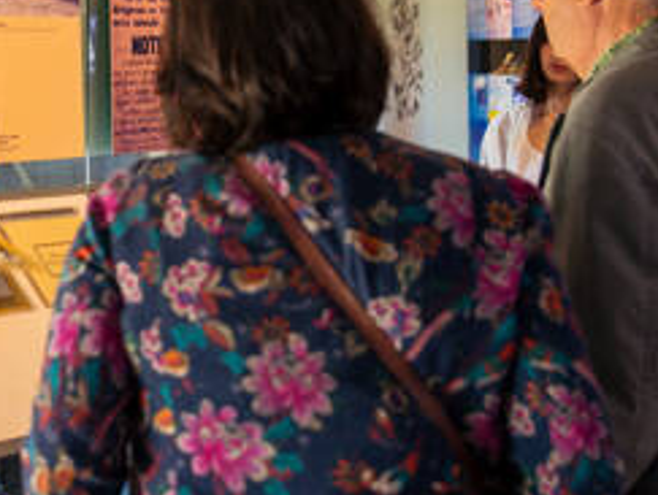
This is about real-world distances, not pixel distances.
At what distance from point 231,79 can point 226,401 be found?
280 millimetres

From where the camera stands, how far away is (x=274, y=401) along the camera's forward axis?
1270mm

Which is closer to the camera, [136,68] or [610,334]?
[610,334]

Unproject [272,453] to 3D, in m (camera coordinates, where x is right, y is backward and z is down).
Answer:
(-0.05, -1.27, 0.17)

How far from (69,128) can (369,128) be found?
1905 mm

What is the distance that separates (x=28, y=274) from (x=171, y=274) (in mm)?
1543

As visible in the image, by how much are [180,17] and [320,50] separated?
0.44 feet

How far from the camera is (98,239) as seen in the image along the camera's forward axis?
133cm

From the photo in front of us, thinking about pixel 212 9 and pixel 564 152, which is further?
pixel 564 152

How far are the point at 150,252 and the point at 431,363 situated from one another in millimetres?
260

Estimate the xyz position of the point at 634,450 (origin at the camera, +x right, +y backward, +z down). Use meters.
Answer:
(0.32, -1.61, 0.21)

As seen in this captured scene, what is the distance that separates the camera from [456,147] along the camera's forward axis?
13.1m

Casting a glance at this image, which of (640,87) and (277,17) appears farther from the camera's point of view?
(640,87)

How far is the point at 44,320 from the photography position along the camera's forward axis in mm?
2738

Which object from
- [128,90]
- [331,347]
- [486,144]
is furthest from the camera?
[486,144]

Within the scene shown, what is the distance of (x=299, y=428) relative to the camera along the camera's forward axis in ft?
4.16

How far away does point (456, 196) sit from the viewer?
1.33 meters

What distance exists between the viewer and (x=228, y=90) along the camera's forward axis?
4.34 ft

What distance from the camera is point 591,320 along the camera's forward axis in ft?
5.28

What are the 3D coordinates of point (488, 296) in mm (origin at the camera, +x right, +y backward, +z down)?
(138, -1328, 43)

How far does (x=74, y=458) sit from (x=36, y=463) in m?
0.05

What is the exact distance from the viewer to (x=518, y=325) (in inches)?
53.4

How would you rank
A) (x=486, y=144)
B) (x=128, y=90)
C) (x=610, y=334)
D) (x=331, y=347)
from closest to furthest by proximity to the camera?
(x=331, y=347)
(x=610, y=334)
(x=128, y=90)
(x=486, y=144)
